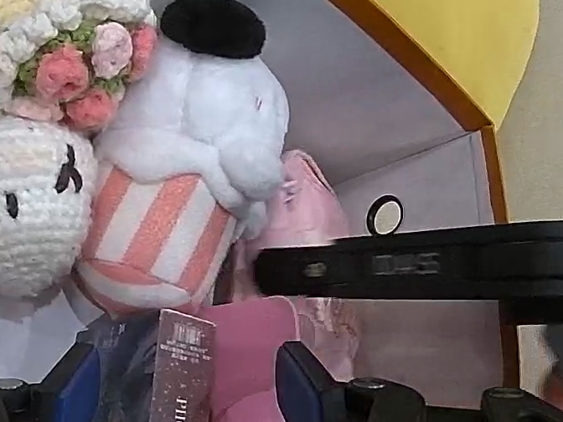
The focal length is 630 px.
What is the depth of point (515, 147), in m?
0.521
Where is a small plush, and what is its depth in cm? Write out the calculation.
Location: (192, 143)
Edges: (110, 312), (262, 24)
Size in pixels = sqrt((262 - 110)^2 + (312 - 24)^2) = 326 px
Actual size ≈ 11.0 cm
Distance from the camera = focal length * actual size / size in pixels = 630 * 11.0 / 326 = 21.3 cm
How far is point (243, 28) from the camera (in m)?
0.206
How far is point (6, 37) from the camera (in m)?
0.159
